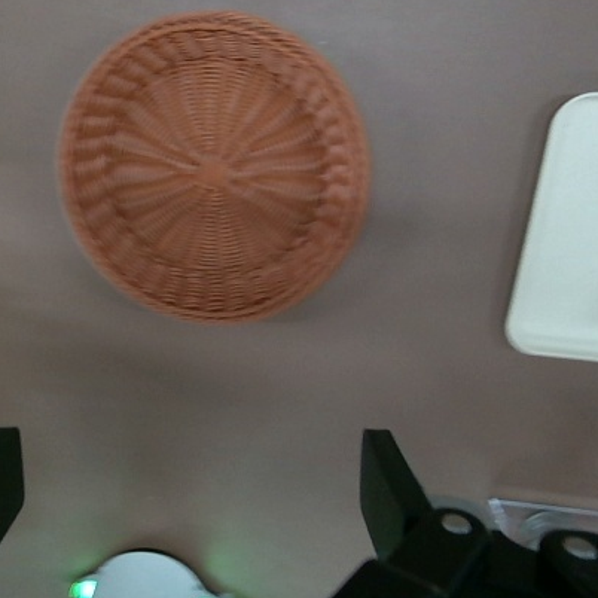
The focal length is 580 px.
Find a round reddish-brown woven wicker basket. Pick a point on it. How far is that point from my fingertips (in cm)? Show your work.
Where the fingertips would meet: pixel (196, 438), depth ≈ 16.3 cm
Round reddish-brown woven wicker basket: pixel (213, 149), depth ≈ 57.2 cm
Forward = object depth - fingertip depth = 57.2 - 16.3 = 40.9 cm
Right of the fingertips ≈ -1.3 cm
Down from the fingertips ≈ -15.5 cm
Distance = √(forward² + right² + down²) = √(40.9² + (-1.3)² + (-15.5)²) = 43.8 cm
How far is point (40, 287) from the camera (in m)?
0.651
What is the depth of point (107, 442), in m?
0.697
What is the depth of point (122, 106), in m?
0.566
